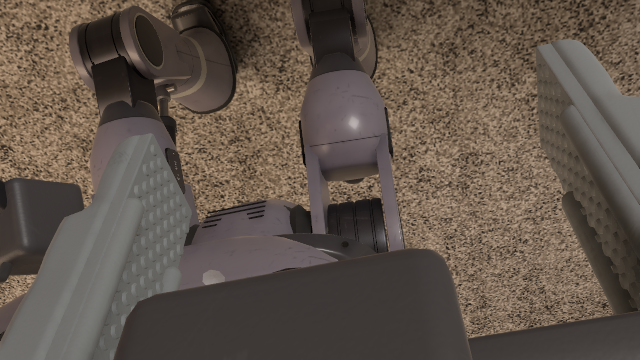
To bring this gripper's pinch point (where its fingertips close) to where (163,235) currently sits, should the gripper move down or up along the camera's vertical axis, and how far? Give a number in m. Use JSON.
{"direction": "down", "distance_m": 0.025}

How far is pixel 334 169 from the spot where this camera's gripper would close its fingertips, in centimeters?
64.5

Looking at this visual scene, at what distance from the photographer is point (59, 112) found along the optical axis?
1.440 m

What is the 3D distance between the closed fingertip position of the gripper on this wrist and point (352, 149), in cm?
62.5

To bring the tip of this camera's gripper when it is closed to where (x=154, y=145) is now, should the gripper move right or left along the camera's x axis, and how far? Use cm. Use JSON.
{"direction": "left", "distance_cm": 4.9}

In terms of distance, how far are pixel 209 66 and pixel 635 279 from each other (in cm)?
108.8

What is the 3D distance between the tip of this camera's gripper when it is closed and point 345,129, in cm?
62.2

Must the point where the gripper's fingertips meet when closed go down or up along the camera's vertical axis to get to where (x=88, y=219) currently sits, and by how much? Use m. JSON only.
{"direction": "down", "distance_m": 0.019}

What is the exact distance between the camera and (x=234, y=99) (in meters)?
1.421

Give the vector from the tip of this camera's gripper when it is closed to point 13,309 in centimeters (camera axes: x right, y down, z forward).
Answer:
(-26.0, 11.8, 34.8)

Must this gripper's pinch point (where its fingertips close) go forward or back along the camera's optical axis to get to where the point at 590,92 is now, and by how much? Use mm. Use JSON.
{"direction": "back", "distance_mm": 36}

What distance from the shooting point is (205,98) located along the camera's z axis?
3.876 feet

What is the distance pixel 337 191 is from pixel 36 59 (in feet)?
2.522

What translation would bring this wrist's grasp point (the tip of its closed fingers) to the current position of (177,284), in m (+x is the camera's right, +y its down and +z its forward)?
(-0.041, 0.036, -0.012)

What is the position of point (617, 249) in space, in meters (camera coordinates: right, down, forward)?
(0.054, 0.013, 0.112)

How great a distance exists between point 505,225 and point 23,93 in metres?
1.249

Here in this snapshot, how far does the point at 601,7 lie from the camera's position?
1.291 meters

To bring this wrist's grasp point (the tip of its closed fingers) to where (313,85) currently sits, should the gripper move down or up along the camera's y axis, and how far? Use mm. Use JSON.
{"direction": "up", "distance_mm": 115}

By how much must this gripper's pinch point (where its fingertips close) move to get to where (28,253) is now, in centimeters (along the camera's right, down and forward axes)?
(-8.5, 3.1, 0.6)

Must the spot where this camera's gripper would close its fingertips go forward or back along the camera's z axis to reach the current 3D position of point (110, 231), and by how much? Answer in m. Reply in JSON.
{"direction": "back", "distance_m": 0.031}
